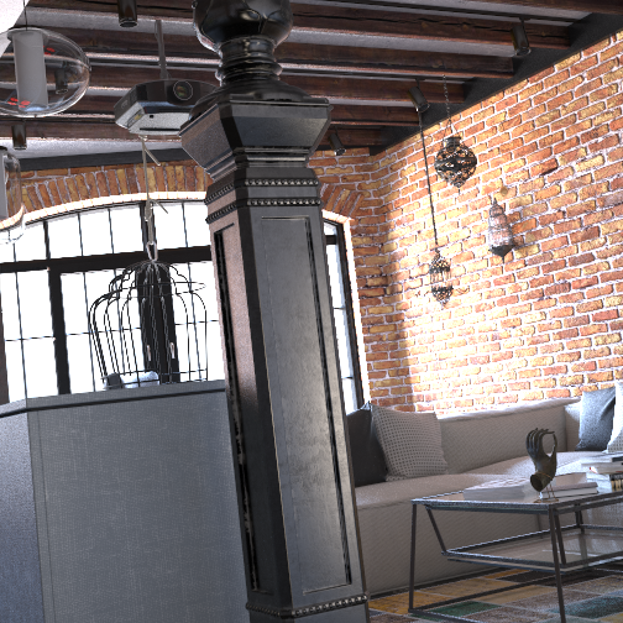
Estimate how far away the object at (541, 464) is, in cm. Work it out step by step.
Edge pixels: (537, 428), (541, 492)
Actual size ≈ 19.7 cm
Size in pixels = √((541 - 537)² + (492 - 428)²) = 64 px
Focal length ≈ 1100 px
Distance from the camera = focal length × actual size / size in pixels = 1100 × 19.7 / 64 = 338.6 cm
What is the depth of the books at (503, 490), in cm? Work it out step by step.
Edge pixels: (462, 491), (553, 489)
Actual size ≈ 31.6 cm
Size in pixels = √((553 - 462)² + (491 - 489)²) = 91 px
Distance from the camera = focal length × actual size / size in pixels = 1100 × 31.6 / 91 = 382.0 cm
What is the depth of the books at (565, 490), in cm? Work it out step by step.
Edge pixels: (543, 490), (598, 492)
Actual size ≈ 17.5 cm
Size in pixels = √((598 - 543)² + (492 - 490)²) = 55 px
Distance from the camera = focal length × actual size / size in pixels = 1100 × 17.5 / 55 = 350.0 cm
